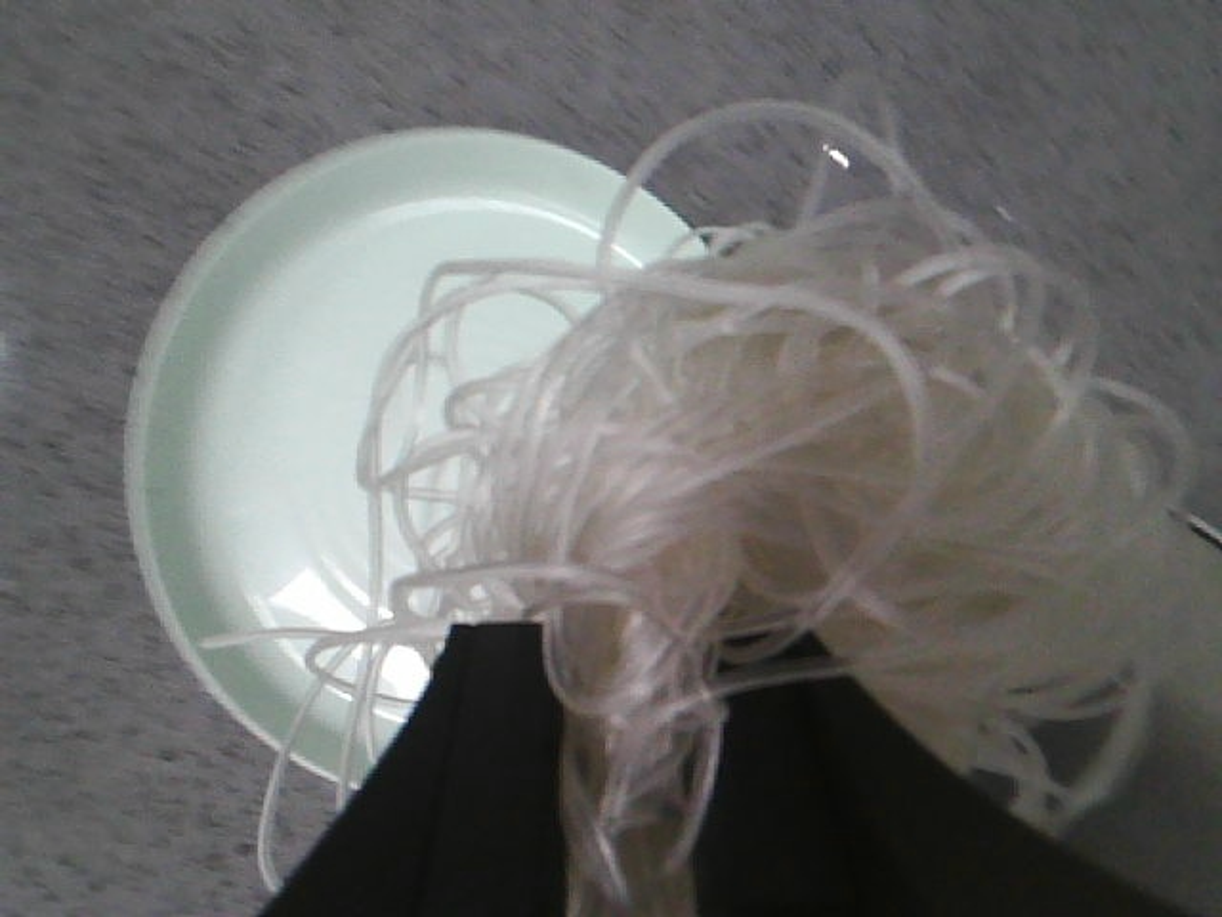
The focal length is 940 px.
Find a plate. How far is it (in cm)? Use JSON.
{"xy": [273, 329], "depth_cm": 29.4}
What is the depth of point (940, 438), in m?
0.16
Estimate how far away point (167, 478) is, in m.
0.28
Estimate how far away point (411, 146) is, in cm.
29.0
